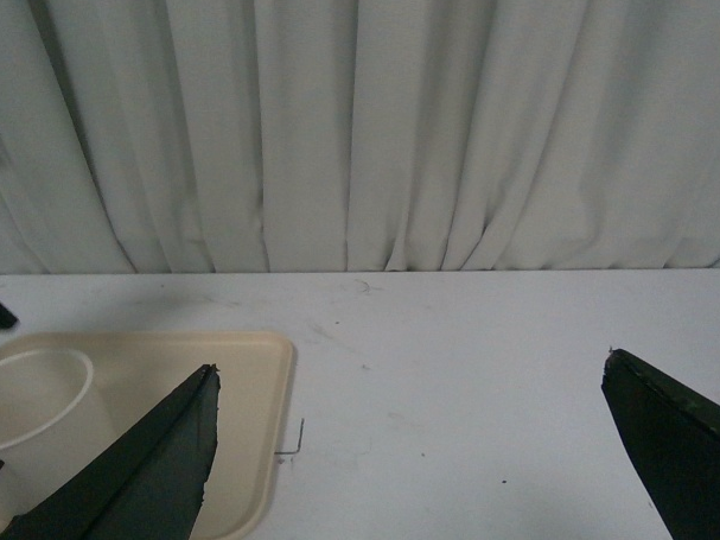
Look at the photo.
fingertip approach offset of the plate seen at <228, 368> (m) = 0.273
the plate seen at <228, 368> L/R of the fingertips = left
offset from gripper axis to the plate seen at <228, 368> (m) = left 0.133 / down 0.255
